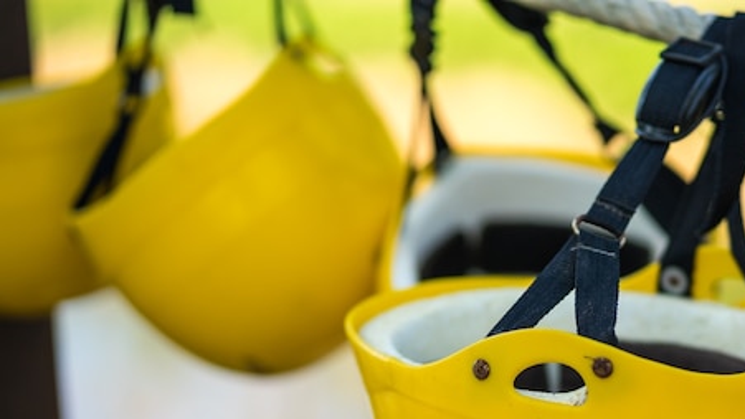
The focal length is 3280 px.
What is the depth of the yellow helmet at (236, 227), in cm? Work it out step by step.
Edge pixels: (147, 320), (387, 128)
True size: about 19.6 cm
Size in the image = sqrt((387 - 147)^2 + (320 - 128)^2) = 307 px
Depth = focal length * true size / size in the image = 3280 * 19.6 / 307 = 209.4 cm
